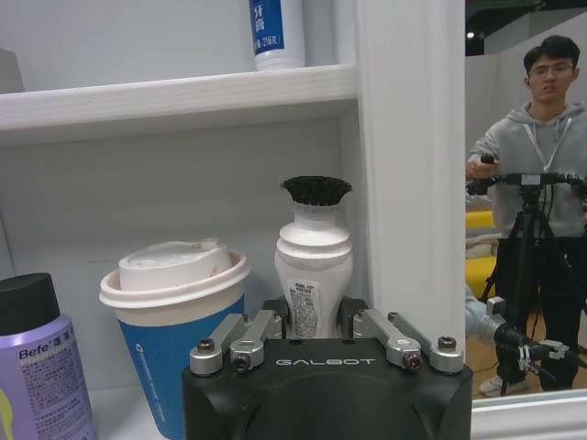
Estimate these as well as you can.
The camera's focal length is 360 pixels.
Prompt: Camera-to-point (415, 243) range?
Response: 7.1 inches

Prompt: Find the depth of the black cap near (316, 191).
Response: 6.9 inches

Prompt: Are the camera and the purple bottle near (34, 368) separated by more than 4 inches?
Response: yes

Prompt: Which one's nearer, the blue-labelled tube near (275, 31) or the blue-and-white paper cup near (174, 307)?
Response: the blue-and-white paper cup

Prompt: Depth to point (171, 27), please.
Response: 9.9 inches

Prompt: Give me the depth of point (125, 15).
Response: 9.8 inches

